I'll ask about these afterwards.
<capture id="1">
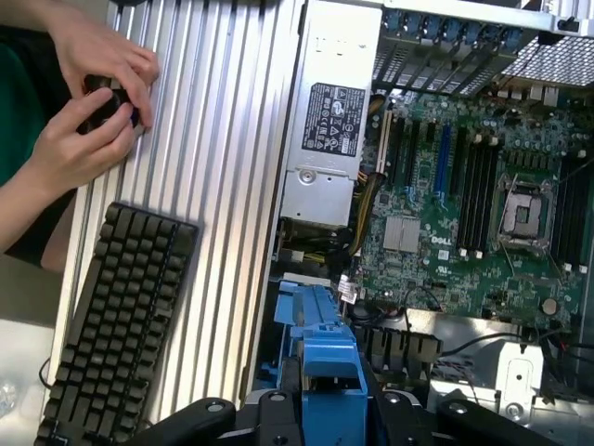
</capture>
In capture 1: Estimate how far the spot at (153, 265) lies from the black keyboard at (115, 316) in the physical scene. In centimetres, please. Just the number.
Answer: 8
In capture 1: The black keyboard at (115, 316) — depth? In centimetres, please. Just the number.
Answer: 46
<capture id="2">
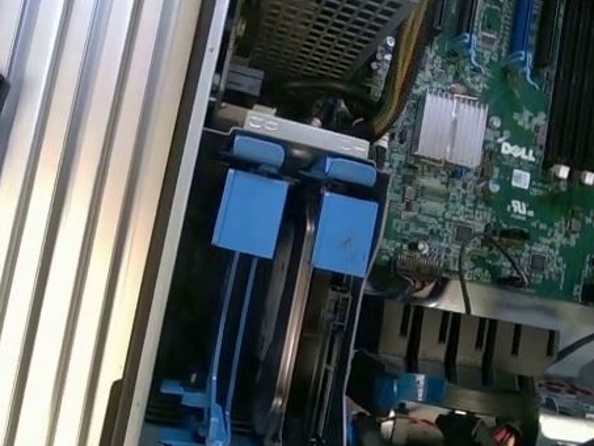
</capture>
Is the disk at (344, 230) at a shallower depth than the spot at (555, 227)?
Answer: Yep
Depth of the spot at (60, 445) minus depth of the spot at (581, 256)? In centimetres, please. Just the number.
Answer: -5
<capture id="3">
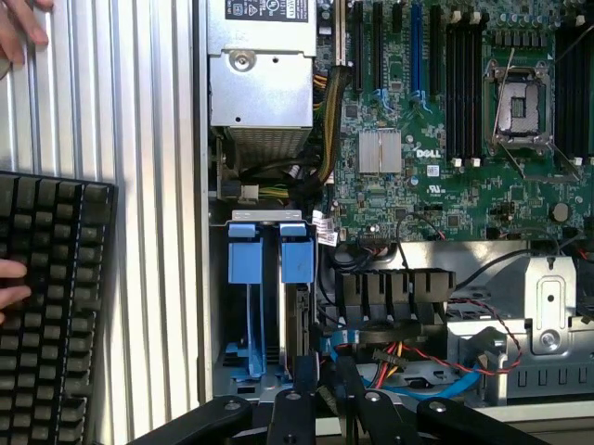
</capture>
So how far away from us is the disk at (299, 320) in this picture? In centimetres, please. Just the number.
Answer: 24
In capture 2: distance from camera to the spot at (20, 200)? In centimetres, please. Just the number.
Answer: 30
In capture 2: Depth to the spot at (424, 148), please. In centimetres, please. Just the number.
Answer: 32
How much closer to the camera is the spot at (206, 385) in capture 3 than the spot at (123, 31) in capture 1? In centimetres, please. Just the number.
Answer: 29
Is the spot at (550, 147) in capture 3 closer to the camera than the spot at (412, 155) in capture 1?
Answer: Yep
